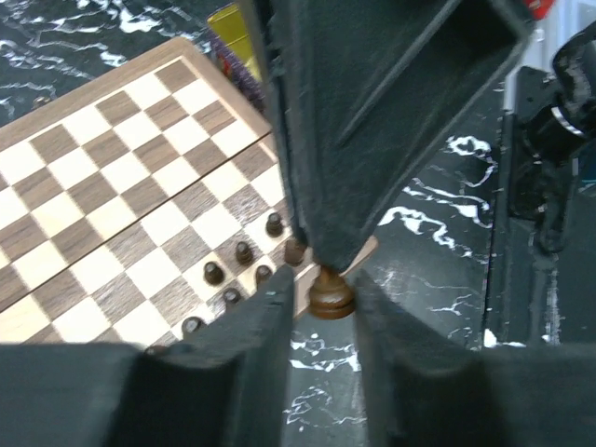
**Question:** From this vantage point, how far off is the board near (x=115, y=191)? Round it. Answer in a sentence.
**Answer:** The board has a depth from the camera of 0.33 m.

**Question:** left or right for the dark pawn near (x=213, y=274)
Answer in a sentence.
**Answer:** For alignment with the dark pawn near (x=213, y=274), the direction of travel is left.

**Question:** Is the board left or right of the gripper, and by how much? Round it. Answer in a sentence.
**Answer:** Taken left-right from the claw, the board is located 0.18 m to the left.

**Question:** How far past the fingertips, in the pointing direction, is the dark pawn near (x=213, y=274)? Round it. Answer in a sentence.
**Answer:** Depth-wise, along the approach, the dark pawn near (x=213, y=274) lies in front of the fingers by 0.09 m.

